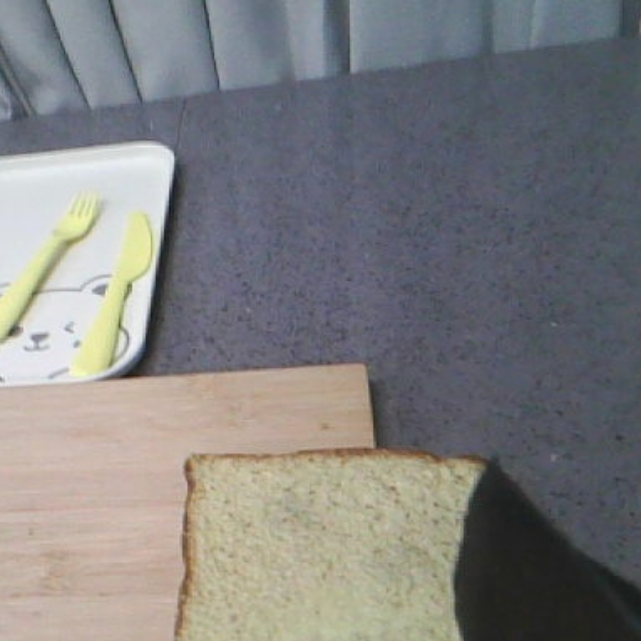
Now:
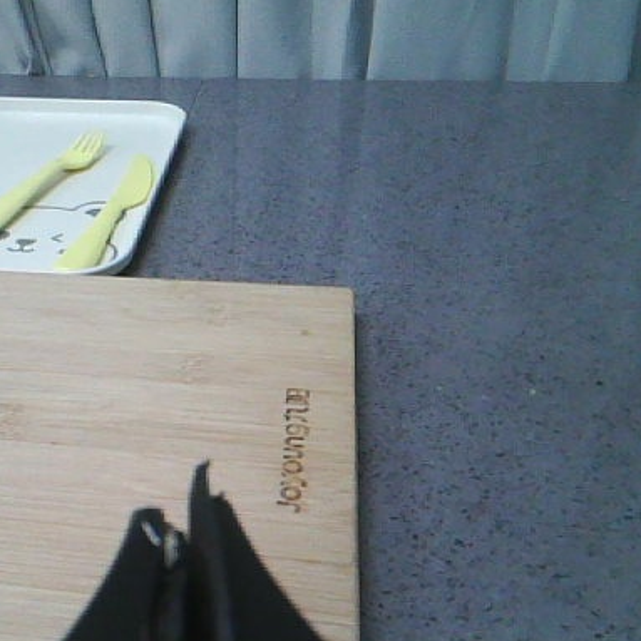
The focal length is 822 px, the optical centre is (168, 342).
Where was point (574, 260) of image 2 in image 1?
[583, 283]
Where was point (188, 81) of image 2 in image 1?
[171, 102]
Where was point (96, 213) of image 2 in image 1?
[103, 291]
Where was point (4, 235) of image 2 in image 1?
[17, 331]
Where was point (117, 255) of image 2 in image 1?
[130, 343]
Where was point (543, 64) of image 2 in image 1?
[530, 25]
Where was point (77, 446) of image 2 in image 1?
[124, 594]
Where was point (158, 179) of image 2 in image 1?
[157, 244]
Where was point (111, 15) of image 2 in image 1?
[83, 49]
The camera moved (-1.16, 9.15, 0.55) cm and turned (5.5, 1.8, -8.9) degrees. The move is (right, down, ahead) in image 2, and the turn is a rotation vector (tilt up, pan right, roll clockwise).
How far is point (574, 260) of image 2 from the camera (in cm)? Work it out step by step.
In image 1: (583, 283)
Lens distortion: small
Without the rotation = (583, 283) rotated by (-5.5, -1.8, 8.9) degrees = (550, 424)
Parallax in y = 424 - 260 = 164 px
Pixels from centre = 424 - 342 = 82 px
Depth = (focal length * move down - pixels from centre * move ahead) / parallax = (822 * 9.15 - 82 * 0.55) / 164 = (7521.3 - 45.1) / 164 = 7476.2 / 164 = 45.6 cm
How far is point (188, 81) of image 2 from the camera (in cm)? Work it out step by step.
In image 1: (171, 102)
Lens distortion: small
Without the rotation = (171, 102) rotated by (-5.5, -1.8, 8.9) degrees = (176, 187)
Parallax in y = 187 - 81 = 106 px
Pixels from centre = 187 - 342 = -155 px
Depth = (focal length * move down - pixels from centre * move ahead) / parallax = (822 * 9.15 - (-155) * 0.55) / 106 = (7521.3 - (-85.25)) / 106 = 7606.55 / 106 = 71.8 cm
